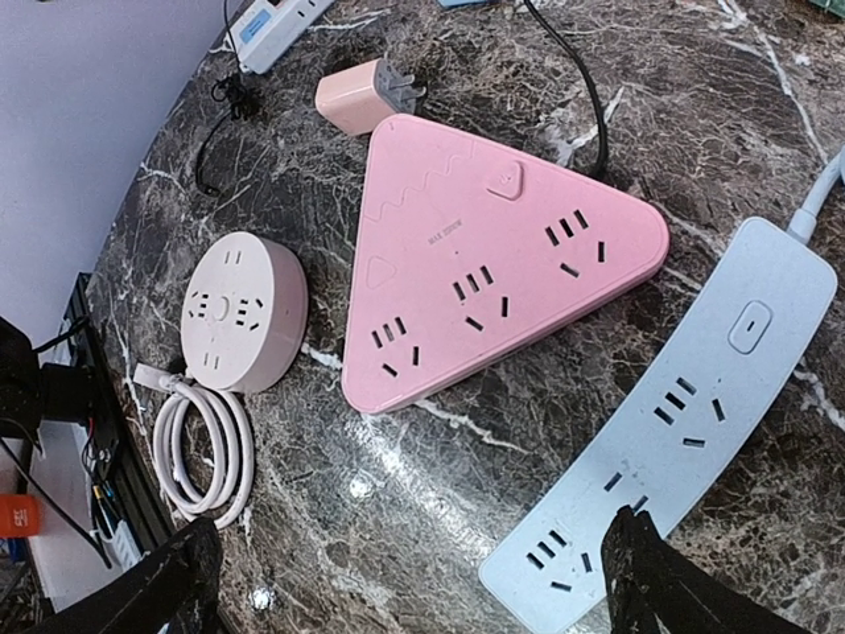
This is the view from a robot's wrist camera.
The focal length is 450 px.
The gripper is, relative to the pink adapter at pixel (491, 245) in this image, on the left.
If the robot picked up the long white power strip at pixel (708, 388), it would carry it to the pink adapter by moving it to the left in the frame.
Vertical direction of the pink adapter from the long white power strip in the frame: up
